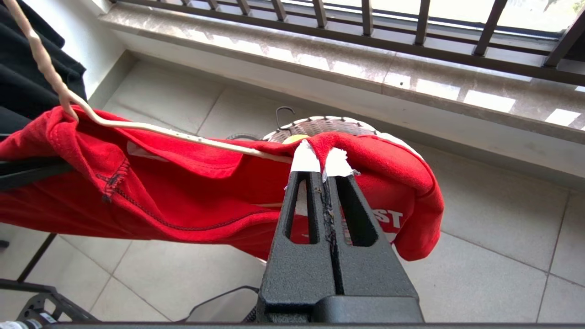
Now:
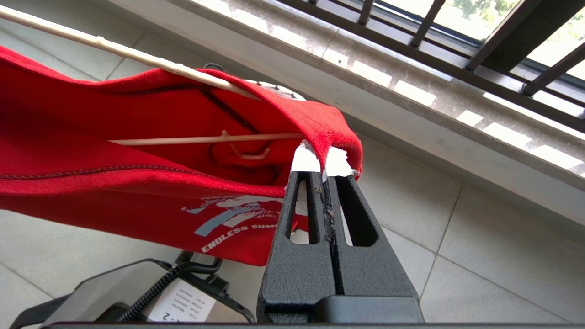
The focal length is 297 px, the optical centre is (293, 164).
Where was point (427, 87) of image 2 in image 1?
[501, 92]
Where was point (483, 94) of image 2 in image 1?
[575, 88]
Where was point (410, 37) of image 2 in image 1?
[473, 46]
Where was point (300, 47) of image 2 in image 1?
[360, 77]
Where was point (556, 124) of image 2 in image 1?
out of view
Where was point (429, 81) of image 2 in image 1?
[503, 85]
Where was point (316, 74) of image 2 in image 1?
[380, 98]
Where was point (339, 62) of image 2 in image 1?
[401, 84]
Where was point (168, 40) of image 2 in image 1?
[243, 90]
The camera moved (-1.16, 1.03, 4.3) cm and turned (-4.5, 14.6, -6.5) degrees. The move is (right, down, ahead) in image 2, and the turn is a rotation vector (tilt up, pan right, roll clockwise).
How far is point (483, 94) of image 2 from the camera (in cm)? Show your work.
In image 1: (575, 88)
Lens distortion: small
Without the rotation = (575, 88) rotated by (4.5, -14.6, 6.5) degrees = (467, 102)
Disparity in x = 467 - 483 = -16 px
Pixels from centre = 467 - 293 = 174 px
Depth = (focal length × move right - pixels from centre × move ahead) / disparity = (297 × (-1.16) - 174 × 4.3) / (-16) = (-344.52 - 748.2) / (-16) = -1092.72 / (-16) = 68.3 cm
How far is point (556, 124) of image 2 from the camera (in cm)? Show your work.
In image 1: out of view, so can't triangulate
Estimated depth ≈ 67.0 cm
